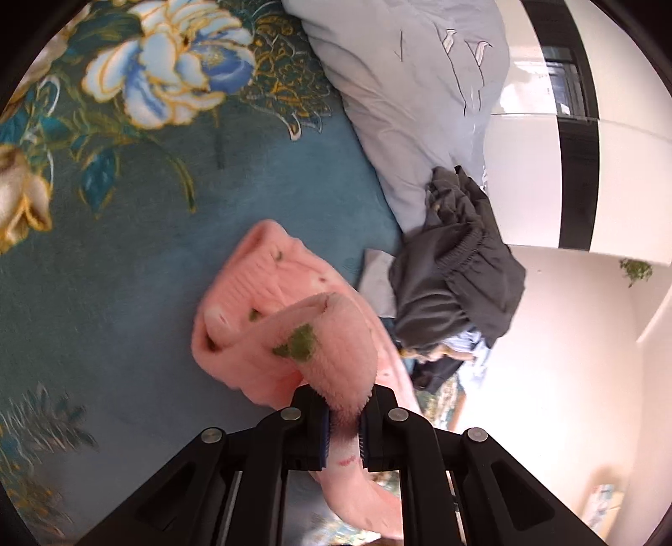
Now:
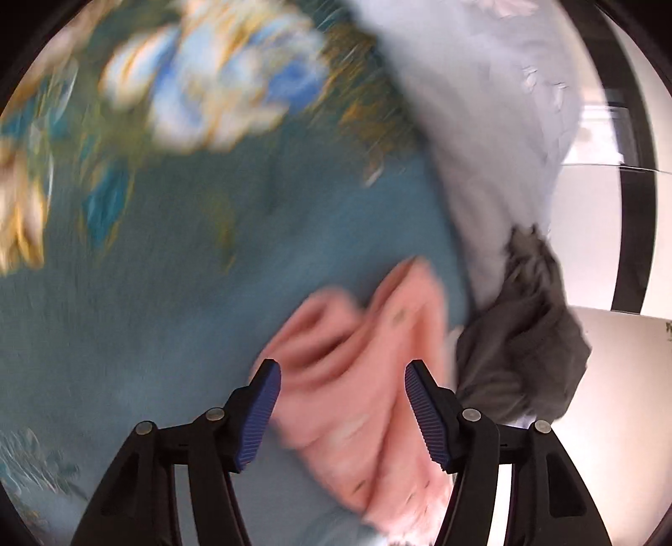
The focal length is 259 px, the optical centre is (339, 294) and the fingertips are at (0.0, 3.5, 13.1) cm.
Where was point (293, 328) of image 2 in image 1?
[244, 248]
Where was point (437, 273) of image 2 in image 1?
[361, 208]
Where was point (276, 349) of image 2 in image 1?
[234, 267]
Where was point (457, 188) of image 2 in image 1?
[370, 138]
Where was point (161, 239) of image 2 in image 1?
[143, 198]
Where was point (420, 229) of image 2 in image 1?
[341, 173]
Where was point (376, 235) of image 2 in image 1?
[303, 179]
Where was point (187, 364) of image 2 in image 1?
[168, 287]
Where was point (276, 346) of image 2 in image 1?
[233, 264]
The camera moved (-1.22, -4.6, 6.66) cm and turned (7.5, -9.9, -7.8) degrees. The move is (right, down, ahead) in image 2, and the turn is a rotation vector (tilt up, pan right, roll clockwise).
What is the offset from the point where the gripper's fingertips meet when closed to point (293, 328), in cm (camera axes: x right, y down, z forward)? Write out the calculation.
Same point in image 1: (244, 248)
Lens distortion: too large to triangulate
Depth ≈ 19.5 cm
Right of the camera = (x − centre x) × depth / focal length = (293 − 339) × 19.5 / 259 = -3.5 cm
Down from the camera = (y − centre y) × depth / focal length = (328 − 294) × 19.5 / 259 = 2.6 cm
From the fingertips = (right, down, depth) − fingertips = (-3.5, 2.6, 19.5) − (0.0, 3.5, 13.1) = (-3.5, -0.9, 6.4) cm
Would the fingertips close on that exact spot? no
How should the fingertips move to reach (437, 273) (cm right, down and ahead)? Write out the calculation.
Same point in image 1: (361, 208)
Lens distortion: too large to triangulate
Depth ≈ 34.2 cm
Right of the camera ≈ 13.7 cm
Down from the camera ≈ -2.9 cm
From the fingertips = (right, down, depth) − fingertips = (13.7, -2.9, 34.2) − (0.0, 3.5, 13.1) = (13.7, -6.4, 21.1) cm
Would the fingertips close on that exact spot? no
